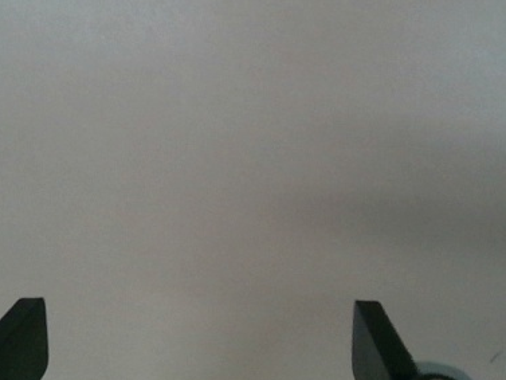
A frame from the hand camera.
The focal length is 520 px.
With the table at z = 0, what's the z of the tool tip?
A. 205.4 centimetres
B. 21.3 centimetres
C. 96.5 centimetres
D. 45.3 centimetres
D
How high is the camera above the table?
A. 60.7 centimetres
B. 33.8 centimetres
A
